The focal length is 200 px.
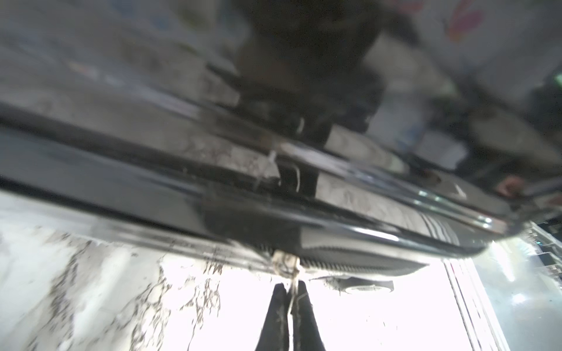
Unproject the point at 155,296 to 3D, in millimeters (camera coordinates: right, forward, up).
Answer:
(-97, 148, -84)

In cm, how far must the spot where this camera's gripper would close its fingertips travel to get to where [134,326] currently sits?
12.0

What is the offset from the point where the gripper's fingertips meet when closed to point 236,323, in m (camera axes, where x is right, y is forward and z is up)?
(-0.038, 0.068, -0.063)

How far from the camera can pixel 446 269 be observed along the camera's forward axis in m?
0.35

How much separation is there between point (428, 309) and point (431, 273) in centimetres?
6.3

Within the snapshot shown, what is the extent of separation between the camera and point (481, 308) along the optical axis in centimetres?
33.7

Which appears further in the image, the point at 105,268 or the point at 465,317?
the point at 465,317

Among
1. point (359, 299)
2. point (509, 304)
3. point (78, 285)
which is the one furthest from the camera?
point (509, 304)

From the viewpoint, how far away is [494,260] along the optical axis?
1.498 ft

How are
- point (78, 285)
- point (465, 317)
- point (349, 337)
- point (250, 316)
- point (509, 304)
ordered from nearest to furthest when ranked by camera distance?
point (78, 285) < point (250, 316) < point (349, 337) < point (465, 317) < point (509, 304)

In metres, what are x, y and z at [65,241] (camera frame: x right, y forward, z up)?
(-0.156, 0.141, -0.042)

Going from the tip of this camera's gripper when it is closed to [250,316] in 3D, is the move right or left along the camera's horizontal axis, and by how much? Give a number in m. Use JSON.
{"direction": "left", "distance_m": 0.028}

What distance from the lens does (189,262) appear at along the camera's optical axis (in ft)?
0.56

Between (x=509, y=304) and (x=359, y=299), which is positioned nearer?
(x=359, y=299)

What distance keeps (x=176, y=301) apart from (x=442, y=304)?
36.8 centimetres

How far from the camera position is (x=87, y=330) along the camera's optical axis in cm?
12.5

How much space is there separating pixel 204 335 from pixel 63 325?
8.6cm

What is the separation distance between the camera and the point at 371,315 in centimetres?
22.9

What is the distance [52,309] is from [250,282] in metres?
0.13

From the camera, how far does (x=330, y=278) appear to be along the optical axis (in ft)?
0.75

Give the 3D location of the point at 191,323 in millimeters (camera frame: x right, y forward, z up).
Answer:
(-70, 150, -104)

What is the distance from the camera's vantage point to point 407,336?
0.24 meters

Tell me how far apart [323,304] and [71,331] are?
0.20 meters

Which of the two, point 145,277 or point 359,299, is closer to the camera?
point 145,277

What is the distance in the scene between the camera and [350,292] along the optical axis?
23.2 cm

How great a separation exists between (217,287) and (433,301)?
31.5 centimetres
